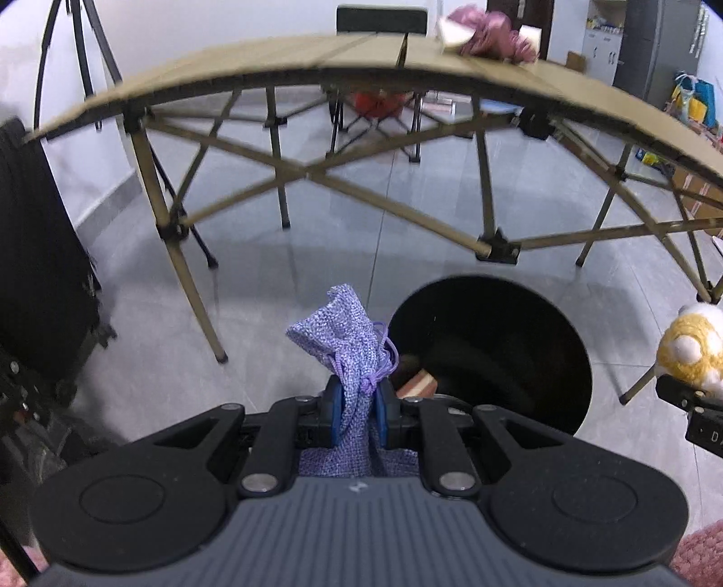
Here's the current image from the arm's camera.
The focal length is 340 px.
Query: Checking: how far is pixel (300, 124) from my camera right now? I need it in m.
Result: About 1.439 m
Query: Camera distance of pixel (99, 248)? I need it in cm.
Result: About 84.2 cm
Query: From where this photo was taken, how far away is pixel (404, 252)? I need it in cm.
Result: About 80.3 cm
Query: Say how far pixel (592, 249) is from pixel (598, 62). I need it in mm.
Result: About 3314 mm
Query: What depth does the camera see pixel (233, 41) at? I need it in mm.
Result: About 1399 mm
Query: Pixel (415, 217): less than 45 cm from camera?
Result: Yes
